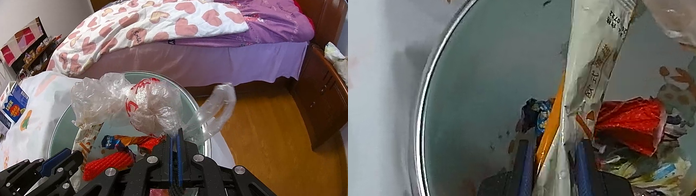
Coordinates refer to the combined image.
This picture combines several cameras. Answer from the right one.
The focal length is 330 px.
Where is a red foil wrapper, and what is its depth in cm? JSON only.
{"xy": [628, 124], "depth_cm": 27.2}
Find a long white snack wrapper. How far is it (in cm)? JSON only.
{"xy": [596, 49], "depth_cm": 13.2}
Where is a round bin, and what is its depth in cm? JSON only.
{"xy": [446, 60], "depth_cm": 14.6}
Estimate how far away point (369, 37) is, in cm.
13.5
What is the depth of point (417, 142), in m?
0.118
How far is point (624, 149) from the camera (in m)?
0.301
